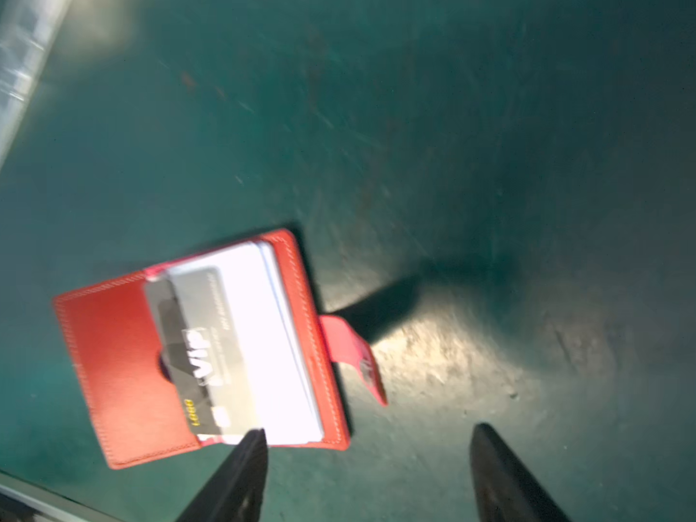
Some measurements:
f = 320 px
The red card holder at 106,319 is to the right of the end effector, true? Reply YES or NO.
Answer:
NO
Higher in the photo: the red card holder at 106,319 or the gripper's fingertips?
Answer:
the red card holder at 106,319
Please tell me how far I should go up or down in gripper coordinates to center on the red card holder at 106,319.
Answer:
down by 0.027 m
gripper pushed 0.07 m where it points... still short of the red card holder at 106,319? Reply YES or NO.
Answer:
YES
